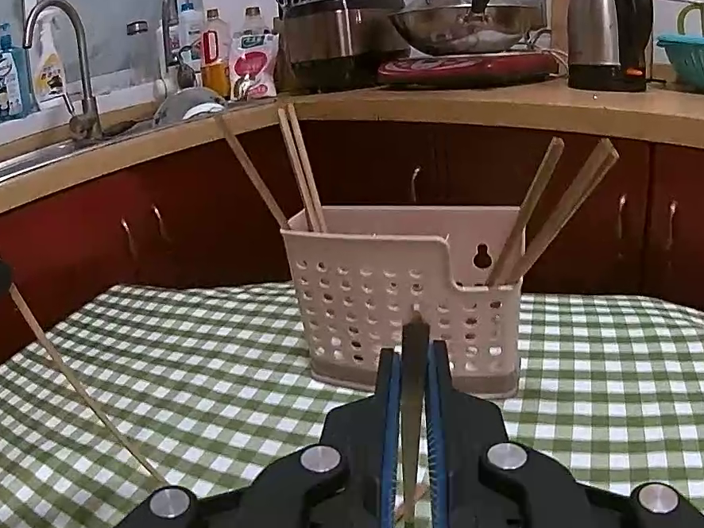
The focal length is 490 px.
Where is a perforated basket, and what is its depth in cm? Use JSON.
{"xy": [377, 267], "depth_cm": 35.3}
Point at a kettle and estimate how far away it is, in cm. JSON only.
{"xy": [612, 5], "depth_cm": 71.1}
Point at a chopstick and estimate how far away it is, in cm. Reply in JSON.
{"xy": [603, 156], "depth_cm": 25.2}
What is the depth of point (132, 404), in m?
0.389
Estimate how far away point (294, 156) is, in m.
0.408
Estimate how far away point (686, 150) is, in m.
0.544
